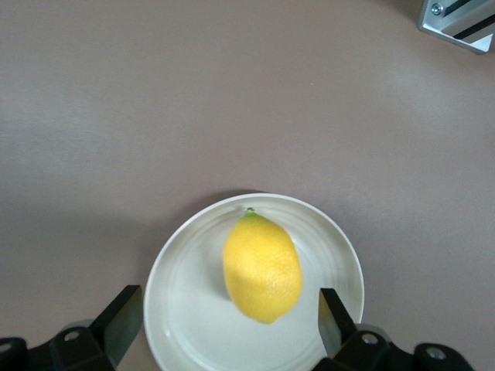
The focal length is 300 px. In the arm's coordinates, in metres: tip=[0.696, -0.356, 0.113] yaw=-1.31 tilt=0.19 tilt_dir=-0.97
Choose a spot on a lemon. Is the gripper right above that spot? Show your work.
Lemon: pixel (261, 268)
Spot straight below the gripper: (220, 264)
Gap right in the image ~ 0.028 m
Gap up in the image ~ 0.002 m
Image right, in the arm's axes = (cos(yaw), sin(yaw)) = (cos(-1.31), sin(-1.31)) = (0.258, -0.966)
Image up, in the arm's axes = (-sin(yaw), cos(yaw)) = (0.966, 0.258)
Move = gap right * image right + gap up * image up = 0.028 * (0.258, -0.966) + 0.002 * (0.966, 0.258) = (0.009, -0.027) m
New position = tip + move = (0.696, -0.356) + (0.009, -0.027) = (0.705, -0.383) m
Distance to move = sqrt(0.009**2 + (-0.027)**2) = 0.028 m
Lined up (within 0.02 m)? 0.028 >= 0.02, so no
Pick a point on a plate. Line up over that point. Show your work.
Plate: pixel (196, 330)
Spot straight below the gripper: (220, 264)
Gap right in the image ~ -0.020 m
Gap up in the image ~ -0.068 m
Image right, in the arm's axes = (cos(yaw), sin(yaw)) = (cos(-1.31), sin(-1.31)) = (0.258, -0.966)
Image up, in the arm's axes = (-sin(yaw), cos(yaw)) = (0.966, 0.258)
Move = gap right * image right + gap up * image up = -0.020 * (0.258, -0.966) + (-0.068) * (0.966, 0.258) = (-0.071, 0.002) m
New position = tip + move = (0.696, -0.356) + (-0.071, 0.002) = (0.625, -0.354) m
Distance to move = sqrt((-0.071)**2 + 0.002**2) = 0.071 m
Lined up to begin with (within 0.02 m)? 0.071 >= 0.02, so no
